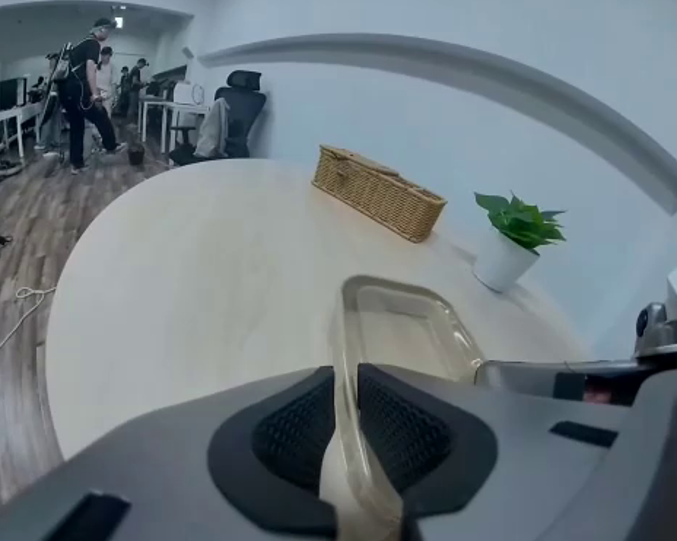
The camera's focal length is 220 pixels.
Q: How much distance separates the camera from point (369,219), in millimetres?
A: 447 mm
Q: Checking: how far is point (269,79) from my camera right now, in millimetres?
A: 1507 mm
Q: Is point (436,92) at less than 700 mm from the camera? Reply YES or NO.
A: NO
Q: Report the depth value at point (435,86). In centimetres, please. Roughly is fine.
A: 89 cm
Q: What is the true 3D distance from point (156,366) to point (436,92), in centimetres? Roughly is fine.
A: 141 cm
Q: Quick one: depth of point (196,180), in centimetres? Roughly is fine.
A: 35 cm
